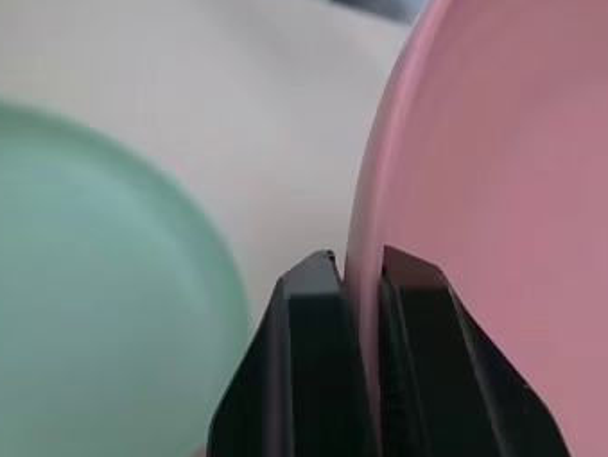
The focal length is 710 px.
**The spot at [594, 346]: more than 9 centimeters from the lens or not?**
yes

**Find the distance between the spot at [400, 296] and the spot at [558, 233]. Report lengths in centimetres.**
The direct distance between the spot at [400, 296] and the spot at [558, 233] works out to 7.6 centimeters.

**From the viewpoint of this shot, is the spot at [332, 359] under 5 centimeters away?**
no

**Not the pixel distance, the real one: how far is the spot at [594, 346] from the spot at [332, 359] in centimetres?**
Measured in 3D, the distance from the spot at [594, 346] to the spot at [332, 359] is 9.3 centimeters.

